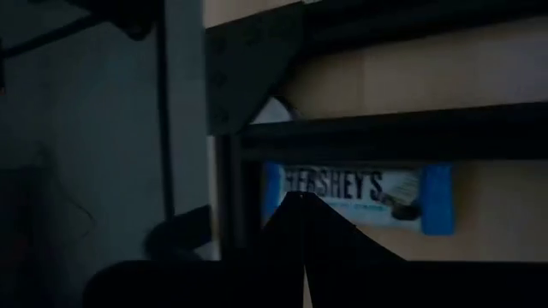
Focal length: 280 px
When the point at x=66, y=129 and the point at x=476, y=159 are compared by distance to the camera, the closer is the point at x=476, y=159.
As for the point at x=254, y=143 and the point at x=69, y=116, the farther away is the point at x=69, y=116.
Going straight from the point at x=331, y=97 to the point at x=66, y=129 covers 2.227 metres.
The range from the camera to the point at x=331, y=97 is 0.144 metres.
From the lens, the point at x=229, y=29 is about 0.143 metres away.
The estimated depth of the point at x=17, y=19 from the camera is 2.056 metres.
